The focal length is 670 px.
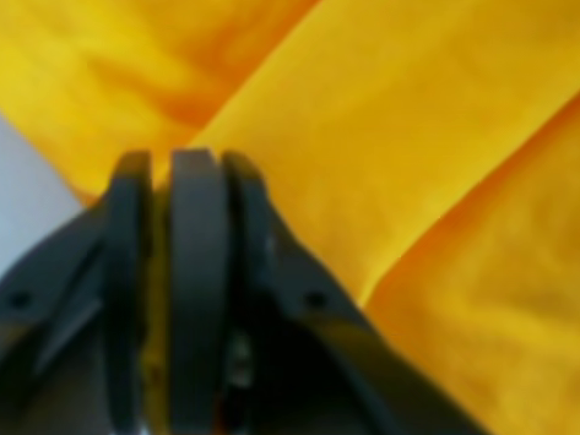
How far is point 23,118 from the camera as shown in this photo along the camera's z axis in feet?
0.466

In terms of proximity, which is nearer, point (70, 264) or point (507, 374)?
point (70, 264)

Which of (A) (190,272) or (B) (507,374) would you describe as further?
(B) (507,374)

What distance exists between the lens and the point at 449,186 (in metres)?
0.132

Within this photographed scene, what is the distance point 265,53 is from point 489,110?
47 mm

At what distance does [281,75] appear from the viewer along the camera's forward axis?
126 mm

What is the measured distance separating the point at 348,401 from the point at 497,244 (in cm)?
7.8

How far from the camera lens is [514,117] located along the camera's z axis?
0.132 metres

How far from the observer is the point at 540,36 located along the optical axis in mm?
126

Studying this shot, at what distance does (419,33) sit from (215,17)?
4.5 cm

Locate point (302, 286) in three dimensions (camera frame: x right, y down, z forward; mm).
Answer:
(1, 9, 90)

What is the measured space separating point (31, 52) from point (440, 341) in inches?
4.17

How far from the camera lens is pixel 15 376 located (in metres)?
0.069

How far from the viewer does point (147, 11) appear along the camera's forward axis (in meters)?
0.144

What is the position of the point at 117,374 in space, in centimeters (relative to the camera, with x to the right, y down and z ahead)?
(-2.5, 2.3, 9.2)

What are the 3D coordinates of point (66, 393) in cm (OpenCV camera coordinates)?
(-2.9, 2.3, 8.2)

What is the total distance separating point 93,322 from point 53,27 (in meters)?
0.085

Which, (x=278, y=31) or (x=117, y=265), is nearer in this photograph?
(x=117, y=265)

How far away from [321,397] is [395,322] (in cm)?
6.2

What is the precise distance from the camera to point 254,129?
4.97 inches

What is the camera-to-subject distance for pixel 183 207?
92 mm
